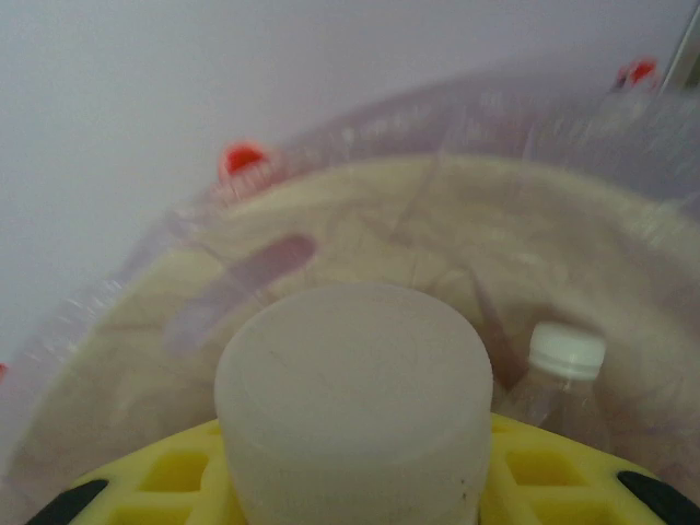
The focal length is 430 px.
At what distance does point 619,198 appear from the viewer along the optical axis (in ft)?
0.476

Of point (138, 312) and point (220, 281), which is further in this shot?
point (220, 281)

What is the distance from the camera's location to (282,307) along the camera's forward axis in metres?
0.075

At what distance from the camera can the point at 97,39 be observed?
18.8 centimetres

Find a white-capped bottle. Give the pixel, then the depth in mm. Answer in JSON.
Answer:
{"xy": [563, 366], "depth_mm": 195}

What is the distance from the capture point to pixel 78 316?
0.161 meters

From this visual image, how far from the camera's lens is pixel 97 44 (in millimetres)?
190

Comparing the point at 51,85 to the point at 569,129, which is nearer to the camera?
the point at 569,129

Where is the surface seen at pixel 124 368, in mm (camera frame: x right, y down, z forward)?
(-96, 44, 177)

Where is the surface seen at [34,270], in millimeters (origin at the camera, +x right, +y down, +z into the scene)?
(-220, 5, 291)

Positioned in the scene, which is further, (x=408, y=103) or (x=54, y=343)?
(x=408, y=103)

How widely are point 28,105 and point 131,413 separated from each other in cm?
15.6

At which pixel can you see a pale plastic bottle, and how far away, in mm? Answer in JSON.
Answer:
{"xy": [352, 395], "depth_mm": 60}

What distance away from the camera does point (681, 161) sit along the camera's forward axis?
0.451 ft

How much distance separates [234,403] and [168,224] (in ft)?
0.460

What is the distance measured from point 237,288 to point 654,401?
200mm

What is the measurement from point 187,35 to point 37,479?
0.188m

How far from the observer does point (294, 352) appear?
0.066 meters

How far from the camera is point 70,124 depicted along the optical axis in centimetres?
21.6
